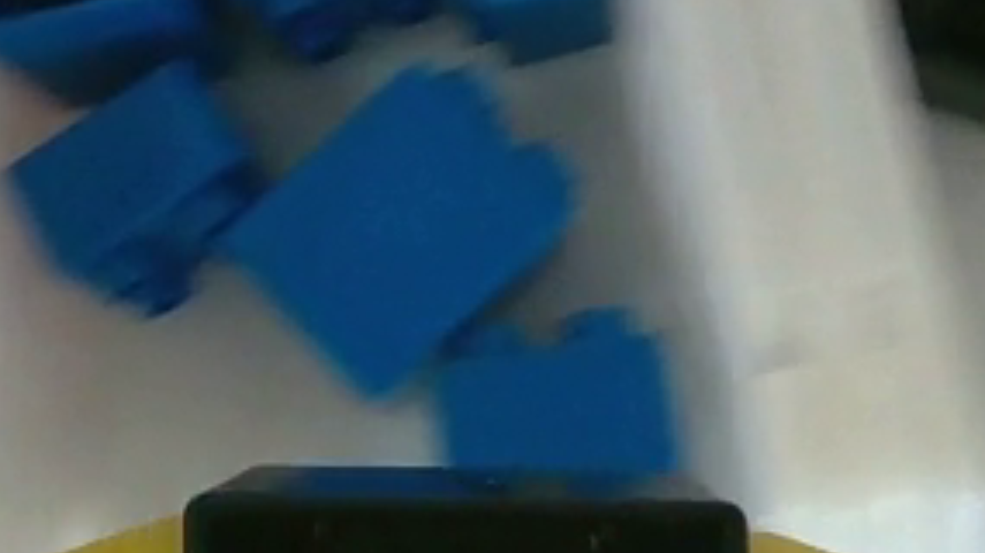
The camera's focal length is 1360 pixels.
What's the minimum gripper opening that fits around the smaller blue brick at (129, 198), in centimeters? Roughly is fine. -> 3 cm
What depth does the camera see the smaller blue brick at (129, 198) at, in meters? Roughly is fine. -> 0.20 m
